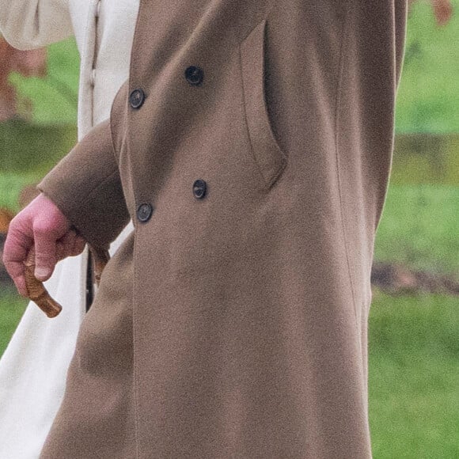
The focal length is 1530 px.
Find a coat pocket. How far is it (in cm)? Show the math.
Location: (259, 106)
Endpoints: (251, 32), (270, 187)
Size in the image = √((270 - 251)² + (187 - 32)²) = 156 px
Physical size ≈ 20.5 cm
Depth = focal length · physical size / size in the image = 1530 · 20.5 / 156 = 201.1 cm
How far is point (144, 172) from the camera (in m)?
2.093
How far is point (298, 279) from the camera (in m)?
1.997
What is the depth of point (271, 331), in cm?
201.5
